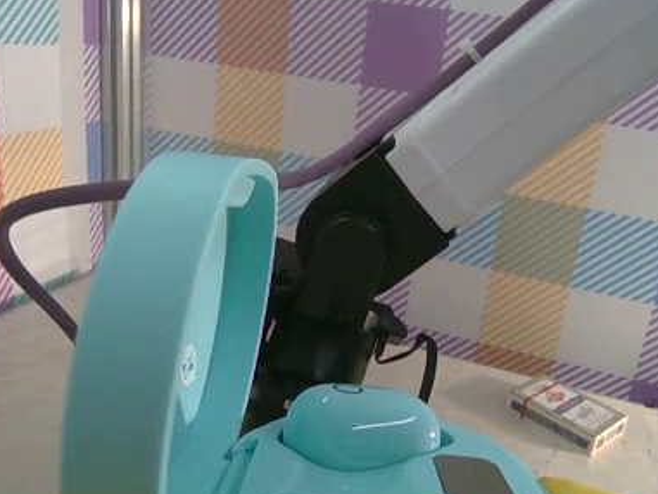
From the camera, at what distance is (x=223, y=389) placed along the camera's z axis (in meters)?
0.096

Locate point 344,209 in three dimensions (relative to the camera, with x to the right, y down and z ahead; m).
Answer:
(0.008, -0.017, 0.317)

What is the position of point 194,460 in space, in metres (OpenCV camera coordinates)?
(-0.016, 0.025, 0.081)

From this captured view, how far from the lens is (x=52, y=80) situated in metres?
0.764

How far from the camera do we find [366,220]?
0.310 metres

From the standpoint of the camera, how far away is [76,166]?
2.698 ft

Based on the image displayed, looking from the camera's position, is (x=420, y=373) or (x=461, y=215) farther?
(x=420, y=373)

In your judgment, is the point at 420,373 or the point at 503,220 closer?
the point at 420,373

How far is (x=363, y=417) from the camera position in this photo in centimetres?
8.4

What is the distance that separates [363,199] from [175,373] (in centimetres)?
26.2

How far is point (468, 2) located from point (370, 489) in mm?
682

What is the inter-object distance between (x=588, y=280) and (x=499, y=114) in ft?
1.522

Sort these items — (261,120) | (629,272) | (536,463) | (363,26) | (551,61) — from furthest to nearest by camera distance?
(261,120) > (363,26) > (629,272) > (536,463) > (551,61)

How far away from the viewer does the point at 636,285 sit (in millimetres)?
688

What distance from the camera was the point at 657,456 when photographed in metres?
0.551

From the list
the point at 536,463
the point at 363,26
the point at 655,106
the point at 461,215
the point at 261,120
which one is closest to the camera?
the point at 461,215

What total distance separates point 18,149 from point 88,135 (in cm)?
10.9

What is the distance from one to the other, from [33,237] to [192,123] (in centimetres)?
22.2

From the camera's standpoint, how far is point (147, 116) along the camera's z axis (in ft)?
2.819

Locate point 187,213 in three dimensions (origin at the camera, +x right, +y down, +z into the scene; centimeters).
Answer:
(-1.2, -0.3, 5.8)

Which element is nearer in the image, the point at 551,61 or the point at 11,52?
the point at 551,61

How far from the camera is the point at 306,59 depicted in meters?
0.765

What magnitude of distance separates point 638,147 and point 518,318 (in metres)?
0.222
